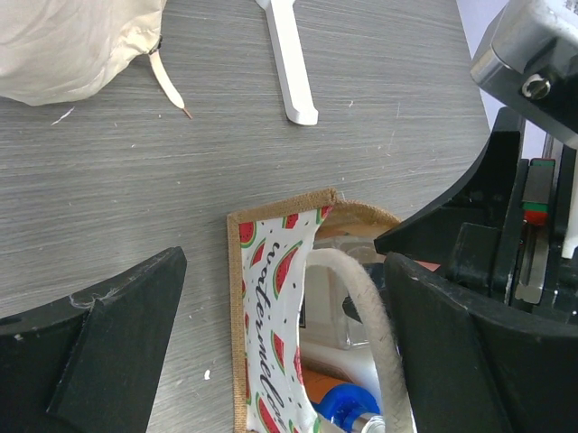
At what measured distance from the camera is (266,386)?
276 mm

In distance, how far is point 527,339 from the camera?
2.45 inches

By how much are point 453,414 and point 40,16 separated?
0.742 ft

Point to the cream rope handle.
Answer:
(366, 307)

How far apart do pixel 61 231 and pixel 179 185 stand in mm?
109

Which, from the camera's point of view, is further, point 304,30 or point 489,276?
point 304,30

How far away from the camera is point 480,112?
0.648 m

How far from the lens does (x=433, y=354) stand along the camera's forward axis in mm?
101

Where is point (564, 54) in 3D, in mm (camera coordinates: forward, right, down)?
(82, 65, -38)

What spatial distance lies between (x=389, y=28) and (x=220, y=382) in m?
0.558

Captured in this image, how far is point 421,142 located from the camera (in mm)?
547

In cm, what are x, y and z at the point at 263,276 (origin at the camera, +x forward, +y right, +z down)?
(29.5, -2.2, 4.9)

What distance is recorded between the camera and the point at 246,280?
339 millimetres

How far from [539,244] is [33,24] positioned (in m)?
0.231

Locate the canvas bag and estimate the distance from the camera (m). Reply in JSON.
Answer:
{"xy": [271, 307], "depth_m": 0.271}

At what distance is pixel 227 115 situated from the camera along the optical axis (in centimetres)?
39.1

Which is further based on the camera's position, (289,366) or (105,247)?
(105,247)

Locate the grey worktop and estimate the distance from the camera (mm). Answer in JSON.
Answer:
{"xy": [135, 180], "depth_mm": 332}

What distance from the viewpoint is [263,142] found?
0.408 m

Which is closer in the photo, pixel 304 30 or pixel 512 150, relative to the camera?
pixel 512 150
